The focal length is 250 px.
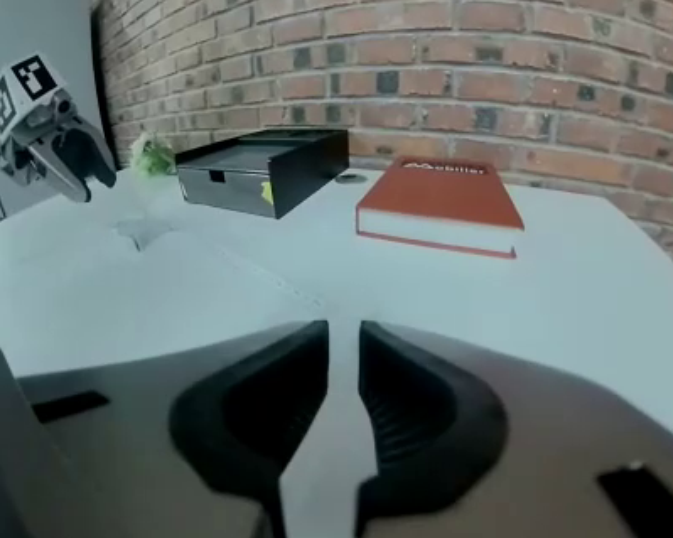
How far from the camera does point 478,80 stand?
0.304 meters

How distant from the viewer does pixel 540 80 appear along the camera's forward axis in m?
0.260

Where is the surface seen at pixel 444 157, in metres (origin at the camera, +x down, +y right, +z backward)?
(-0.196, 0.199, -0.408)

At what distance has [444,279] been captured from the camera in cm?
21.7

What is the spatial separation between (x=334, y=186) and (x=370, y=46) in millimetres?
268

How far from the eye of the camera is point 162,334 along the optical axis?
18.3 cm

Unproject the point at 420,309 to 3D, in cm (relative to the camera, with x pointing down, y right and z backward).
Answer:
(3.2, 6.4, -19.4)

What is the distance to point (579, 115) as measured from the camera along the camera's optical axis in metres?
0.264

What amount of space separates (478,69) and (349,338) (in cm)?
43.9

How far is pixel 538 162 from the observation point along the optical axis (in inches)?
13.48

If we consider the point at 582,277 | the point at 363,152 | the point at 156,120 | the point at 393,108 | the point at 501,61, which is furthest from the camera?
the point at 156,120

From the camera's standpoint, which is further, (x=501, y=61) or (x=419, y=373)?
(x=501, y=61)

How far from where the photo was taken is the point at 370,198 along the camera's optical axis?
0.279 m

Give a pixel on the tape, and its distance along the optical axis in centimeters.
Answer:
(349, 179), 43.2 centimeters

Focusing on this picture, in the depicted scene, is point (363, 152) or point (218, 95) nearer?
point (363, 152)

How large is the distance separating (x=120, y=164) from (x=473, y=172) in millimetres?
1411

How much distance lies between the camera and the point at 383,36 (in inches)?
12.38

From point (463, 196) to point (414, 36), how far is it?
302 millimetres
